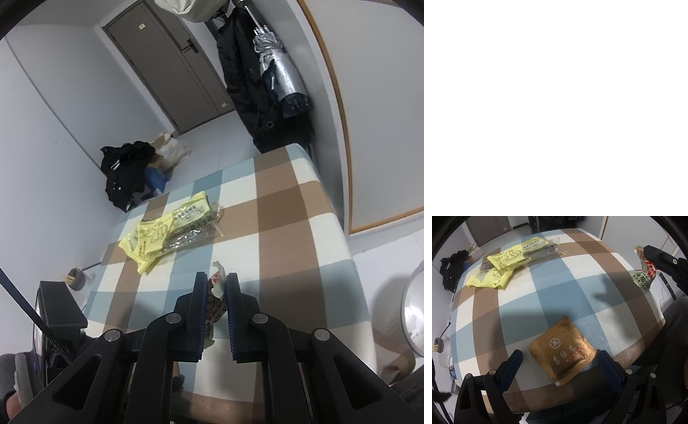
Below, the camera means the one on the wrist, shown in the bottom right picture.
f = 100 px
> the flat brown wrapper at [562, 350] how wide
About 0.059 m.
> Camera-to-checked table at [553, 283] range?
Its depth is about 0.134 m.
